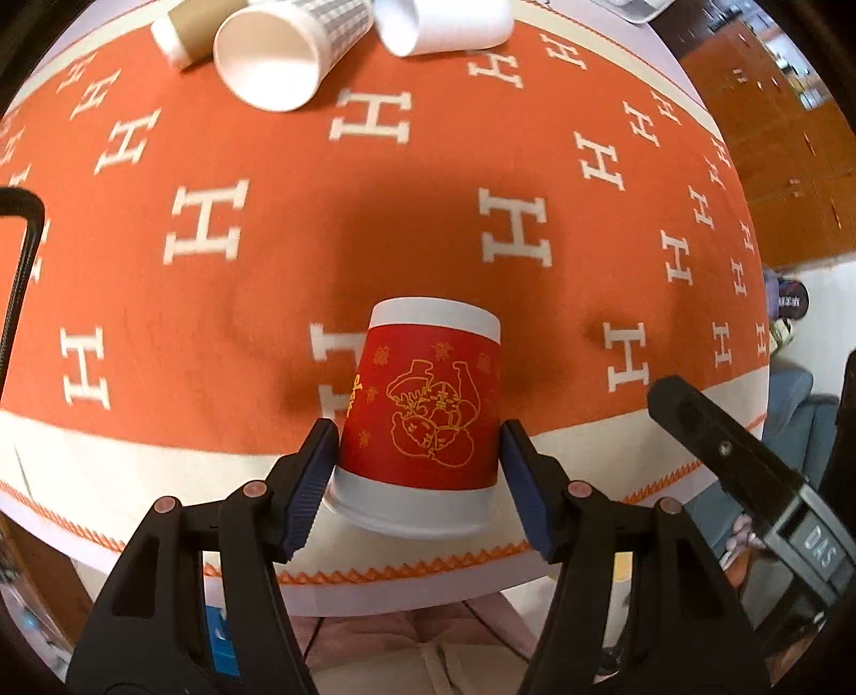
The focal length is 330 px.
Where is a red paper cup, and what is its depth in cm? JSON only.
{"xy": [422, 417], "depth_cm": 10.0}
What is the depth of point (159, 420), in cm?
12.9
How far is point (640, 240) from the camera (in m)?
0.210
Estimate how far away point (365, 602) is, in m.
0.147
